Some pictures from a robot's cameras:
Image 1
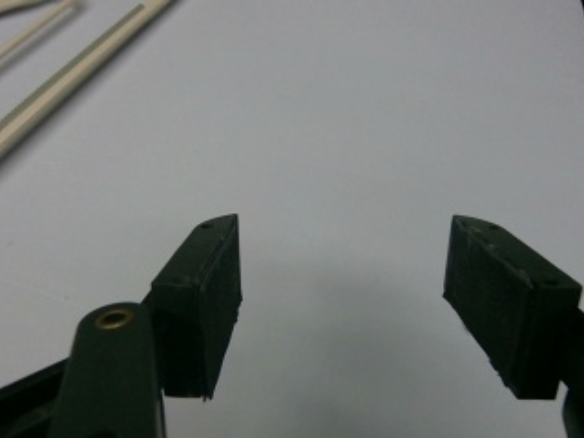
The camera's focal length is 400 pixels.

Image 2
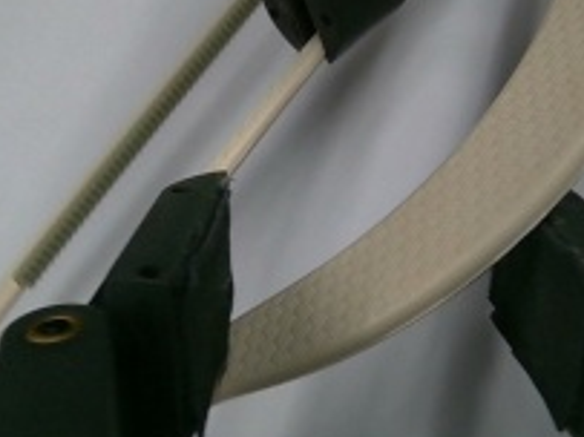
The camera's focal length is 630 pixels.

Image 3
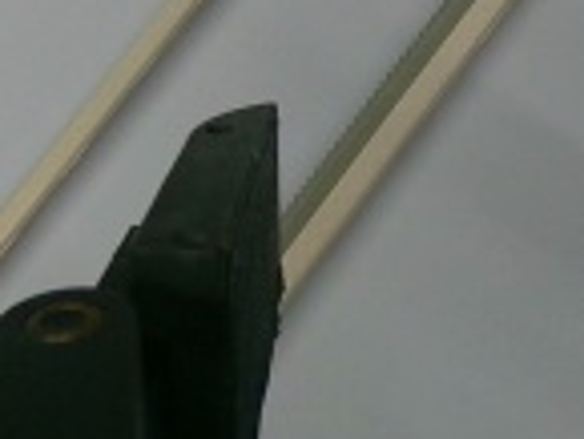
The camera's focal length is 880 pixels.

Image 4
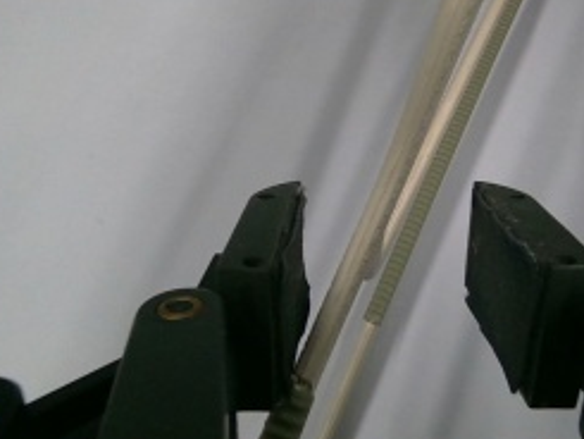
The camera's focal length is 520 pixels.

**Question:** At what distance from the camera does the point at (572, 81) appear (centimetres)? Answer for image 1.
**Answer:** 25.8

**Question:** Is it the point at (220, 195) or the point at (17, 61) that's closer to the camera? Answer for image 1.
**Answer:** point at (220, 195)

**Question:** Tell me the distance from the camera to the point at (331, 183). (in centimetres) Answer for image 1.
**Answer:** 20.4

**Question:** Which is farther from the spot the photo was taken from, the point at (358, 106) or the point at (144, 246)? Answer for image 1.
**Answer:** point at (358, 106)

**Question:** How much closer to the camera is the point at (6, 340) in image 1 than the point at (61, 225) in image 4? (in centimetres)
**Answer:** 4.2

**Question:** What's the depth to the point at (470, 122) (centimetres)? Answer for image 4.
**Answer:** 19.6

